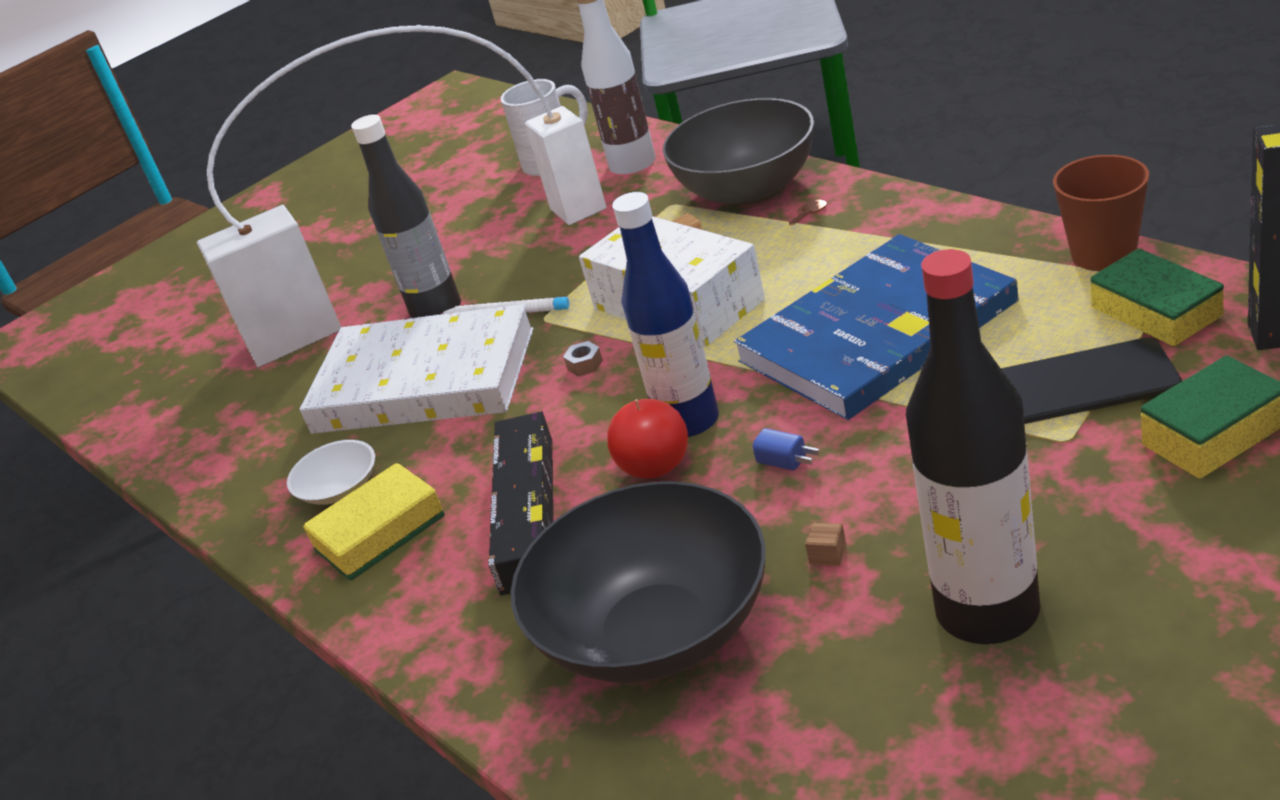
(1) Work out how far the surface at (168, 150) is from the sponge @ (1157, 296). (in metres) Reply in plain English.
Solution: My estimate is 3.96 metres.
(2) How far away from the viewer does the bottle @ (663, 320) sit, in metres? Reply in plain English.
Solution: The bottle @ (663, 320) sits about 1.21 metres away.
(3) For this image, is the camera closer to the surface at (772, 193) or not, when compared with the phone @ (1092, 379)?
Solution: Nope.
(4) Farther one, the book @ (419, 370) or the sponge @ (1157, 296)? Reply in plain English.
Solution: The book, it's more distant.
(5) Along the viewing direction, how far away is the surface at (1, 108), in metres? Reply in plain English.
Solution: The depth is 2.77 metres.
